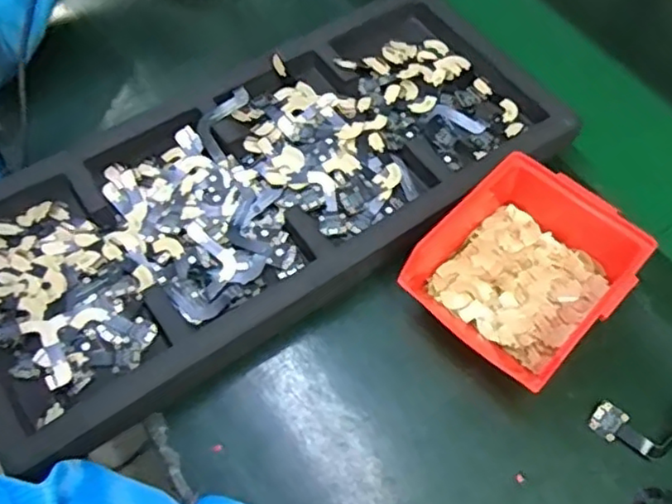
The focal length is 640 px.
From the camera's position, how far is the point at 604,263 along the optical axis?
1.548 ft

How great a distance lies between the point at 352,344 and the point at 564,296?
0.16 meters

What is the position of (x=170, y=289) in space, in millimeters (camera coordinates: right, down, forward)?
(-120, 27, 473)

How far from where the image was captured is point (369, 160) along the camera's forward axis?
1.726 feet

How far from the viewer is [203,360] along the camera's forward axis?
1.399ft

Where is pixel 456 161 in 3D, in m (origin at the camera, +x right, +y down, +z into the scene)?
(0.100, -0.075, 0.526)

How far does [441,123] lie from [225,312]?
0.798ft

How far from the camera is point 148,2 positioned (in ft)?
2.27

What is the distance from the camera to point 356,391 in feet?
1.47

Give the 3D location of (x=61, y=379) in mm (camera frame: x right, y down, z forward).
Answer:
(-182, 85, 434)

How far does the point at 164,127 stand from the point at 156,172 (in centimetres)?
3.9

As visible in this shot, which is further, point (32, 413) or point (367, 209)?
point (367, 209)

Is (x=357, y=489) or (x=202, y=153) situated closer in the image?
(x=357, y=489)

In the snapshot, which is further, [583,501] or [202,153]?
[202,153]

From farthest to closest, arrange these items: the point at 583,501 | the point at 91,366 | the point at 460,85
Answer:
1. the point at 460,85
2. the point at 91,366
3. the point at 583,501

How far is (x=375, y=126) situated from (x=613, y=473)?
32.2 centimetres

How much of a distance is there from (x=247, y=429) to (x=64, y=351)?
0.451 ft

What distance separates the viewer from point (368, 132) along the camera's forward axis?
1.767 feet

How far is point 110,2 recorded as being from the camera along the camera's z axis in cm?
69.5

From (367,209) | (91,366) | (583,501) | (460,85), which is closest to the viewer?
(583,501)

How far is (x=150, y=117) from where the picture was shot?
0.53 metres

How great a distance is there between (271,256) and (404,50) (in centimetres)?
24.7

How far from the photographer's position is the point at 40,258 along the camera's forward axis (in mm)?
483
